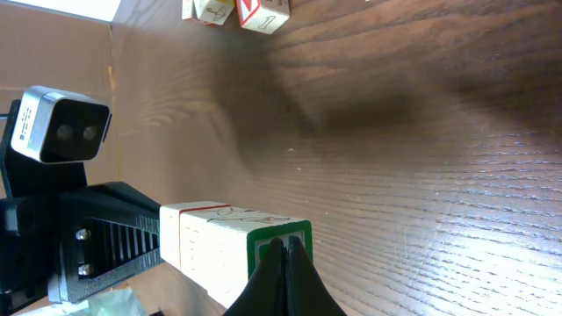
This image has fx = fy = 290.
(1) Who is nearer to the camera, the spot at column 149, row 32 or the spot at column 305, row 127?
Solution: The spot at column 305, row 127
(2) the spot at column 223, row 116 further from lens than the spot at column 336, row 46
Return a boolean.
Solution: True
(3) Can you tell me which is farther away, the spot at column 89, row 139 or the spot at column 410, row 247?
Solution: The spot at column 89, row 139
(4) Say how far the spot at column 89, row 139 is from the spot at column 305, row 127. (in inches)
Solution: About 6 inches
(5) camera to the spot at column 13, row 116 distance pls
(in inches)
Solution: About 6 inches
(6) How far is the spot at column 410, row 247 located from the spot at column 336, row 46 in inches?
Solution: About 5 inches
